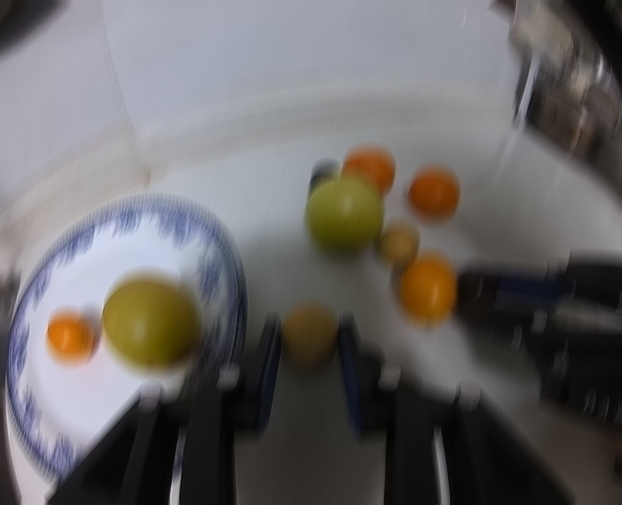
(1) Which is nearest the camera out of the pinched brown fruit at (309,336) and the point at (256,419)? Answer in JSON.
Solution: {"answer": "point at (256,419)"}
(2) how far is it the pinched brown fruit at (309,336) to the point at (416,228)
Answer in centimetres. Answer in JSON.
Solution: {"answer_cm": 12.4}
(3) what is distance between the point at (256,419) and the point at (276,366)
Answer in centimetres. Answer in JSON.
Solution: {"answer_cm": 3.6}
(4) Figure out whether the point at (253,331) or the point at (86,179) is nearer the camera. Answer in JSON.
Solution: {"answer": "point at (253,331)"}
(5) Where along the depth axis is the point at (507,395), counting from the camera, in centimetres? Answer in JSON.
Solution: {"answer_cm": 10.3}
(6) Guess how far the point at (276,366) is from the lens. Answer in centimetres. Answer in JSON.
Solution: {"answer_cm": 10.0}
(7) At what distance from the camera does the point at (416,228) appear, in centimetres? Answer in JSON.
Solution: {"answer_cm": 18.6}
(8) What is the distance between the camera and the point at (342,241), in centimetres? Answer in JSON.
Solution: {"answer_cm": 15.2}
